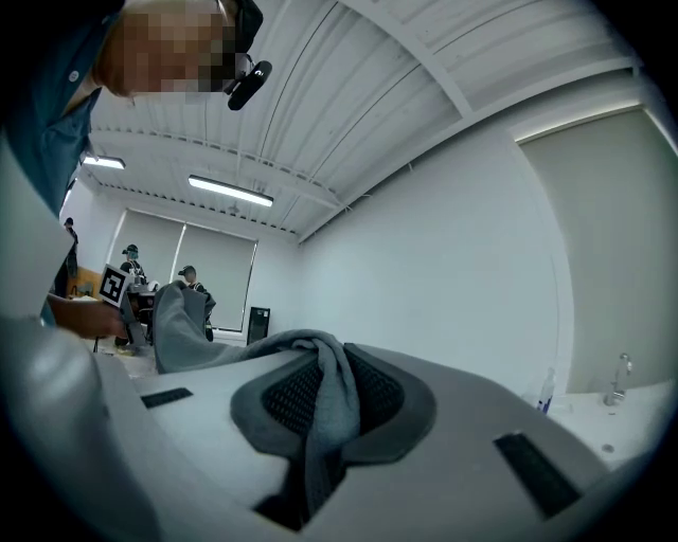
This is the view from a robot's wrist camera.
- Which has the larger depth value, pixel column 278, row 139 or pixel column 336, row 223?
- Pixel column 336, row 223
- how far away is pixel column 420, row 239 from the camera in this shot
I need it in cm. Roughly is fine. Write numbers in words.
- One hundred twenty-eight centimetres
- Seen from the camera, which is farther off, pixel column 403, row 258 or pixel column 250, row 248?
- Pixel column 250, row 248
